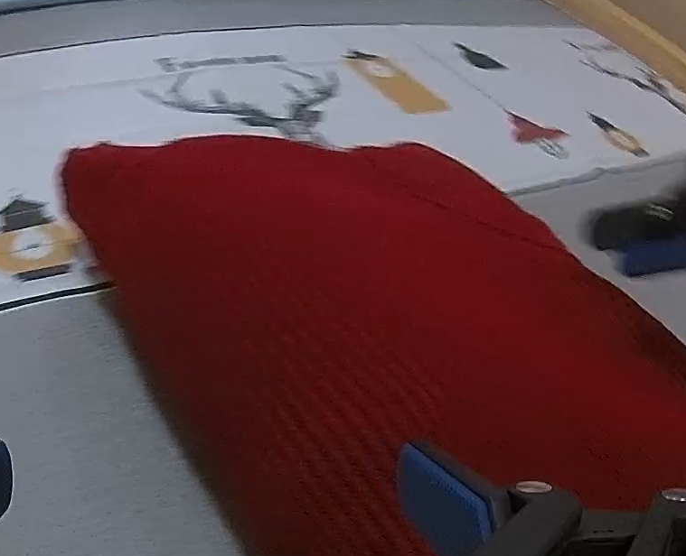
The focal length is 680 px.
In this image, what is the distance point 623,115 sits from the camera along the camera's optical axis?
0.752 meters

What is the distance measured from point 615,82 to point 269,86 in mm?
515

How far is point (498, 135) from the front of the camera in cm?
61.3

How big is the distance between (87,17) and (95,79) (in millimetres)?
148

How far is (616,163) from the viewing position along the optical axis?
2.106ft

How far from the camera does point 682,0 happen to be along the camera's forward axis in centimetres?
119.8

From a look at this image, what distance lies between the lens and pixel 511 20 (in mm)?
913

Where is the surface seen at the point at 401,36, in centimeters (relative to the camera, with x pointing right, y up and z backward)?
(7.6, 27.8, -75.0)

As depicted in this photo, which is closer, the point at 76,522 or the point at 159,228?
the point at 76,522

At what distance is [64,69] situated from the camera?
53.3 cm

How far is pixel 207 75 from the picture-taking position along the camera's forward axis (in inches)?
22.53

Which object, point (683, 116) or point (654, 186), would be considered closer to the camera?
point (654, 186)

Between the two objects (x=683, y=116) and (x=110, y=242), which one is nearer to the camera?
(x=110, y=242)

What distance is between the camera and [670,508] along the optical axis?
93mm

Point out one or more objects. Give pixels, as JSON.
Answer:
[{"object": "apparently folded red garment", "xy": [390, 313]}]

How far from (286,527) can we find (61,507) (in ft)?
0.335

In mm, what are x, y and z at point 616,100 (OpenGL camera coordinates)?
(353, 219, -783)

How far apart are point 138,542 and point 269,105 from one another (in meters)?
0.396
